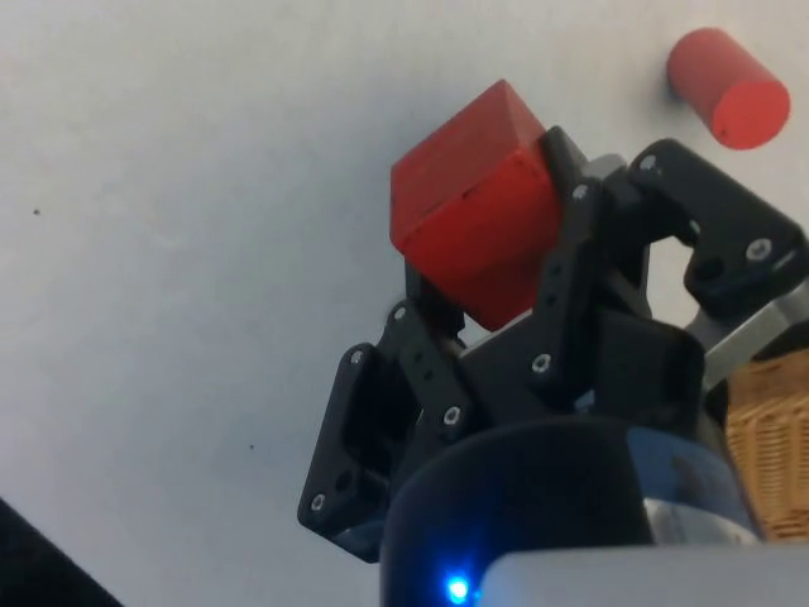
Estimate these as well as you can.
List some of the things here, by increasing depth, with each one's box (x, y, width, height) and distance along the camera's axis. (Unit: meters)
1. red cylinder: [667, 28, 123, 121], 0.282 m
2. wicker basket: [727, 350, 82, 191], 0.452 m

